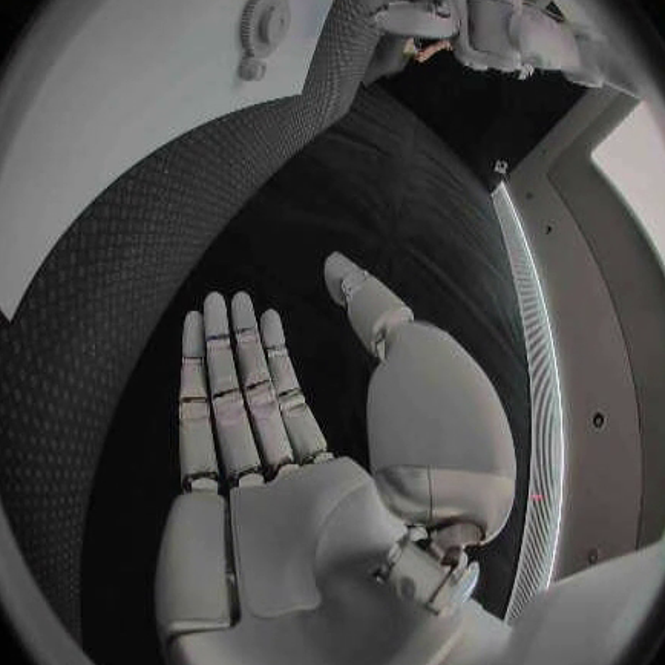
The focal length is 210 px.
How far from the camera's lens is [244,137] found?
0.624 ft

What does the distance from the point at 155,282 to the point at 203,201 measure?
0.086 m

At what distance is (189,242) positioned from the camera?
0.643ft

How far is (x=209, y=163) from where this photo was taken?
0.525ft

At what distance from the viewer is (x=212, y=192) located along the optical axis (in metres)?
0.192

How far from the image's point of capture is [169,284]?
7.44 inches

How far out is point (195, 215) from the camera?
0.183 m

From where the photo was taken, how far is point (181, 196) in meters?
0.147

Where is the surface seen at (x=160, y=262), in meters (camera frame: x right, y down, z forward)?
(-0.171, -0.057, 0.159)

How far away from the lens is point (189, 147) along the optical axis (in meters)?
0.124

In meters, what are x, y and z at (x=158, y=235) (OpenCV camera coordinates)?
(-0.157, -0.072, 0.140)

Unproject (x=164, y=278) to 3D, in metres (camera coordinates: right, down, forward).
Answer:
(-0.180, -0.048, 0.177)

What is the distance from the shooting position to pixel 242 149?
20.2 cm
